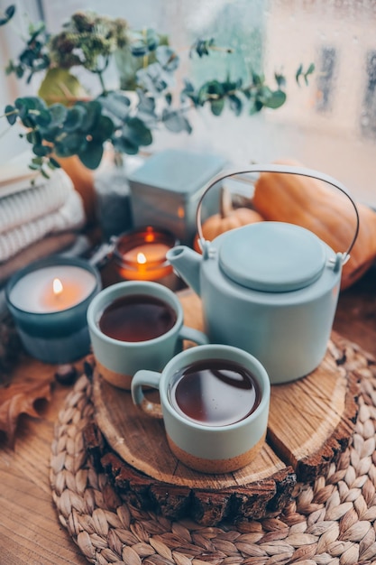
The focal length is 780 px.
### how wide the wax candle at [53, 307] is? Report lengths in cm. Just the number.
8.2

### Next: overall length of the teapot lid. Report lengths in cm. Just the number.
8.9

### I'm about to grab the light blue teapot. How wide is it? Report lengths in cm. Just the number.
18.4

